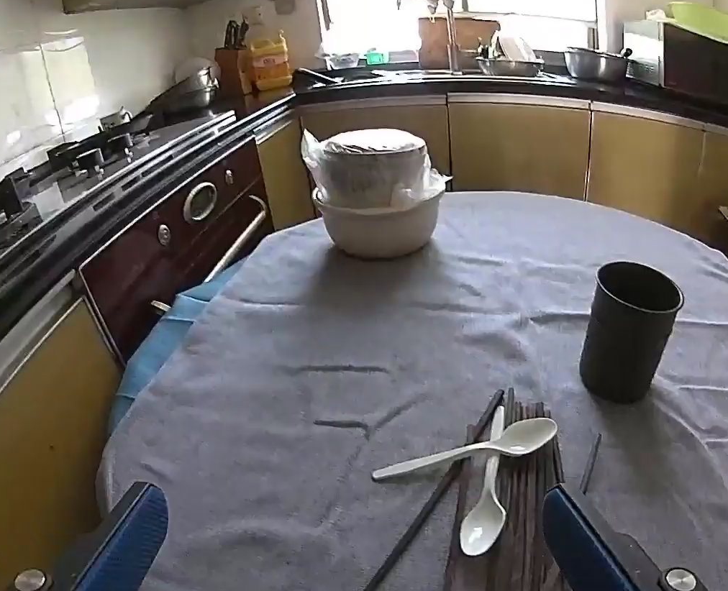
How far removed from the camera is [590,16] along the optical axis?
1.393 meters

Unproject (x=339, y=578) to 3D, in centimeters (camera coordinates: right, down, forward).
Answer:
(-1.5, 18.1, 24.2)

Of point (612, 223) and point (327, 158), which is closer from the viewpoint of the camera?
point (327, 158)

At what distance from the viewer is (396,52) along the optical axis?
1.620 meters

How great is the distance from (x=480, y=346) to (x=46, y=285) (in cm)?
44.0

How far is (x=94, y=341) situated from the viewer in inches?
16.83

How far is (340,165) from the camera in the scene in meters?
0.536

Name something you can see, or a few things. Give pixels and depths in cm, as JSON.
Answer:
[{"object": "grey tablecloth", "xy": [281, 442], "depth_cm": 34.6}, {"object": "dark cylindrical holder", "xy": [630, 334], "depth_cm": 30.5}]

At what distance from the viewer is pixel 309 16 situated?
1519 mm

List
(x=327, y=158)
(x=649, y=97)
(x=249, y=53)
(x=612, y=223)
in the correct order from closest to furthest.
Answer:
1. (x=327, y=158)
2. (x=612, y=223)
3. (x=649, y=97)
4. (x=249, y=53)

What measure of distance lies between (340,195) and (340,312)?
0.510 ft

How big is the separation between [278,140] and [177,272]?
57.1 centimetres

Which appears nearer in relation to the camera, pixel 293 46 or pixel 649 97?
pixel 649 97

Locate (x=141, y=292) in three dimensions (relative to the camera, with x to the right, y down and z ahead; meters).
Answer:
(-0.286, -0.011, 0.519)

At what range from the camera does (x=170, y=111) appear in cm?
130.5

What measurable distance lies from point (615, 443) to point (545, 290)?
23.0 cm

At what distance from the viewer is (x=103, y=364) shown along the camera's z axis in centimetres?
43.9

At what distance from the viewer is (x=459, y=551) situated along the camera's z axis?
0.250 meters
